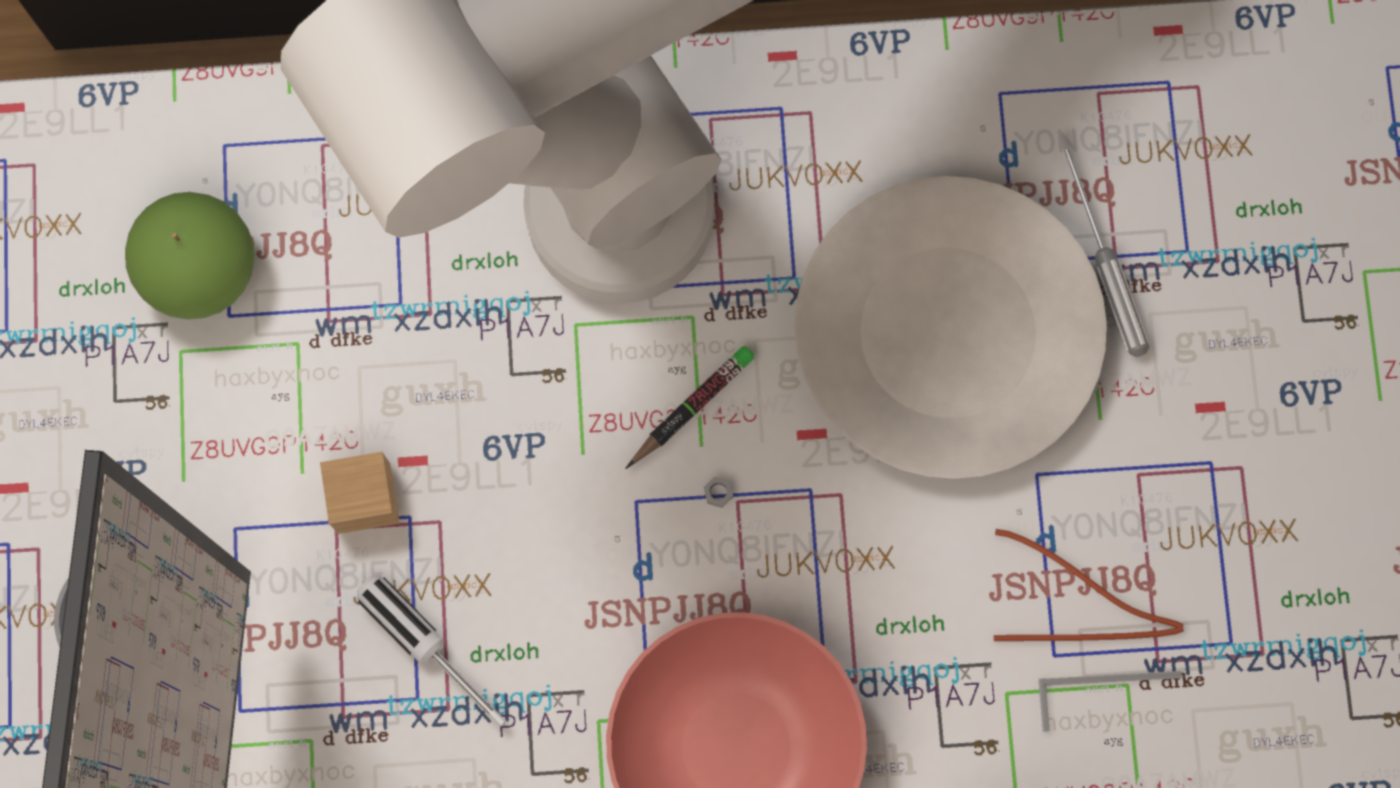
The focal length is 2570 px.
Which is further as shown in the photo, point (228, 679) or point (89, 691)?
point (228, 679)

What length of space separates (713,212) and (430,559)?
275 mm

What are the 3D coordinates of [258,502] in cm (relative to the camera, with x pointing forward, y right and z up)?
(157.2, -27.0, -6.6)

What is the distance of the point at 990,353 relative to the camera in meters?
1.583

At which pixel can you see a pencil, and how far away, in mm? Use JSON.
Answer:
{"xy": [694, 403], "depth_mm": 1572}

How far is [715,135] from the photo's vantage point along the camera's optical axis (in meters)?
1.619

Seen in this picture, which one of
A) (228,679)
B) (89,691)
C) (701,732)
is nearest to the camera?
(89,691)

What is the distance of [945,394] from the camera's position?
1578mm

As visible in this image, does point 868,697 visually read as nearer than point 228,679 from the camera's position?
No

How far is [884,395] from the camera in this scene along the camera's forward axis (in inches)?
62.07

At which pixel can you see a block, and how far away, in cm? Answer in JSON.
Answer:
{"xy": [359, 492], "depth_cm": 153.4}

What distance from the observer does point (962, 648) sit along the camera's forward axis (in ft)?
5.078

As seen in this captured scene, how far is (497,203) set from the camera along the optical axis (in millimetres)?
1611

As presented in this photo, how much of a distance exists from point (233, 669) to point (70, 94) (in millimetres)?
415

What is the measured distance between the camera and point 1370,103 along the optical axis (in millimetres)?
1619

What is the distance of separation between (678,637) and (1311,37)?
1.825 feet

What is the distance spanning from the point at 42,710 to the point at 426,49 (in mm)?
565

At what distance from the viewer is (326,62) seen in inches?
47.14

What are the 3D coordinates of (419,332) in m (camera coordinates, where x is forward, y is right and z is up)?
(1.594, -0.174, 0.038)
